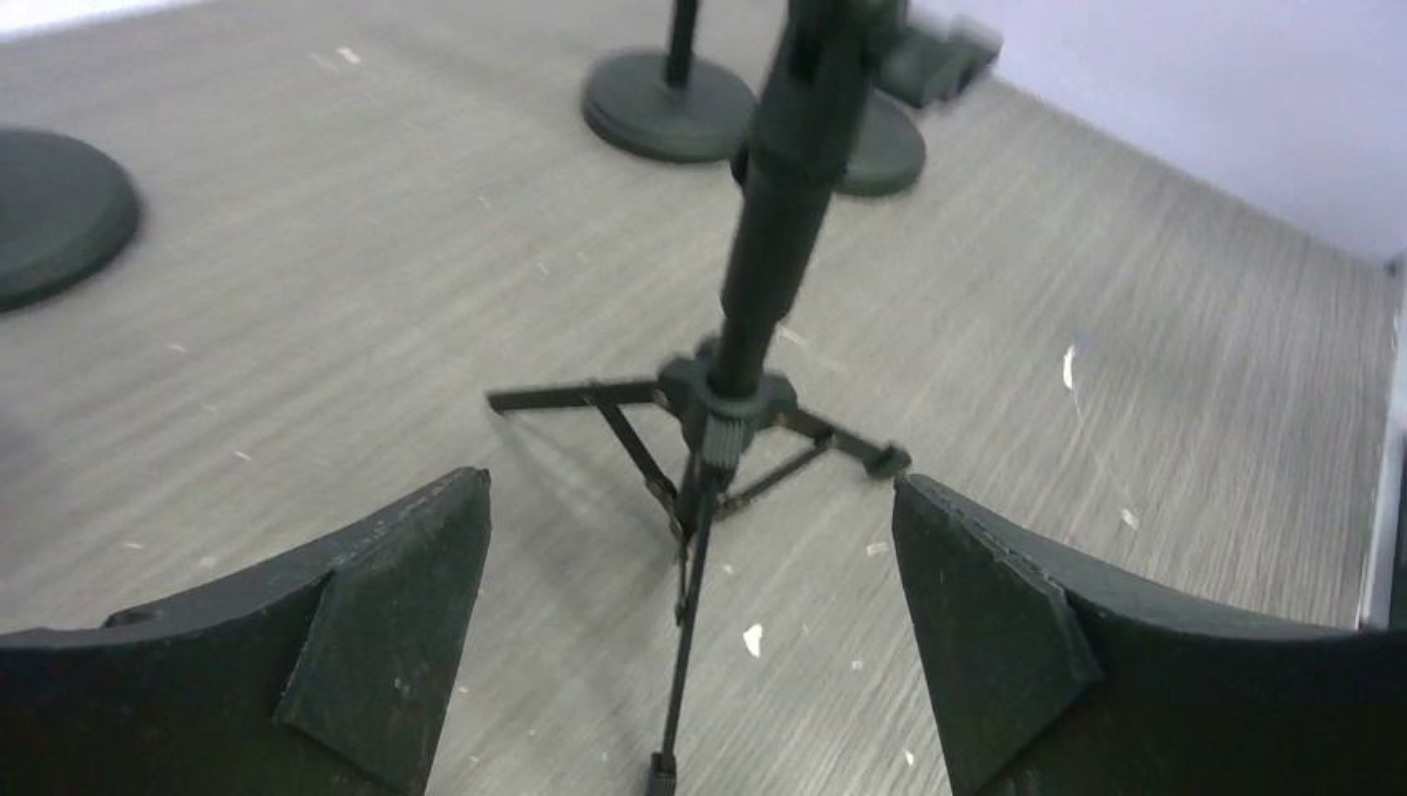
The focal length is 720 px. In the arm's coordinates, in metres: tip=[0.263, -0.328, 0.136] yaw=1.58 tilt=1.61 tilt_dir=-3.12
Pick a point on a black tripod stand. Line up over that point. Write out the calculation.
Black tripod stand: at (730, 398)
Where the gripper would land: (639, 692)
Offset right in the picture ≈ 0.013 m
Offset up in the picture ≈ 0.048 m
Picture right, in the arm's axes = (cos(yaw), sin(yaw)) = (cos(1.58), sin(1.58)) = (-0.009, 1.000)
Picture up, in the arm's axes = (-sin(yaw), cos(yaw)) = (-1.000, -0.009)
Move = offset right × picture right + offset up × picture up = 0.013 × (-0.009, 1.000) + 0.048 × (-1.000, -0.009) = (-0.048, 0.013) m
Goal = tip + move = (0.263, -0.328) + (-0.048, 0.013) = (0.215, -0.315) m
Length of the move = √((-0.048)² + 0.013²) = 0.050 m
Lined up already (within 0.02 m)? 0.050 ≥ 0.02, so no
